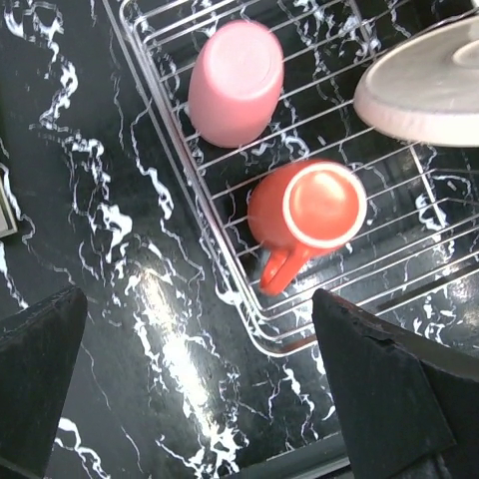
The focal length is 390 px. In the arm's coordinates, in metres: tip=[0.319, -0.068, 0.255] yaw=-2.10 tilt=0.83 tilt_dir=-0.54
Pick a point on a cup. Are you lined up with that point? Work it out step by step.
Cup: pixel (308, 207)
Spot straight below the gripper: (200, 253)
Offset right in the image ≈ 0.074 m
Offset up in the image ≈ 0.041 m
Image right, in the arm's axes = (cos(yaw), sin(yaw)) = (cos(-2.10), sin(-2.10)) = (-0.505, -0.863)
Image up, in the arm's axes = (-sin(yaw), cos(yaw)) = (0.863, -0.505)
Move = offset right · image right + offset up · image up = 0.074 · (-0.505, -0.863) + 0.041 · (0.863, -0.505) = (-0.002, -0.085) m
Goal = tip + move = (0.319, -0.068) + (-0.002, -0.085) = (0.317, -0.153) m
Distance to move = √((-0.002)² + (-0.085)²) = 0.085 m
Lined up (within 0.02 m)? 0.085 ≥ 0.02, so no
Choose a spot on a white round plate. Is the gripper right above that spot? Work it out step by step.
White round plate: pixel (448, 87)
Spot straight below the gripper: (200, 253)
Offset right in the image ≈ 0.164 m
Offset up in the image ≈ 0.121 m
Image right, in the arm's axes = (cos(yaw), sin(yaw)) = (cos(-2.10), sin(-2.10)) = (-0.505, -0.863)
Image up, in the arm's axes = (-sin(yaw), cos(yaw)) = (0.863, -0.505)
Move = offset right · image right + offset up · image up = 0.164 · (-0.505, -0.863) + 0.121 · (0.863, -0.505) = (0.022, -0.203) m
Goal = tip + move = (0.319, -0.068) + (0.022, -0.203) = (0.341, -0.271) m
Distance to move = √(0.022² + (-0.203)²) = 0.204 m
Lined up (within 0.02 m)? 0.204 ≥ 0.02, so no
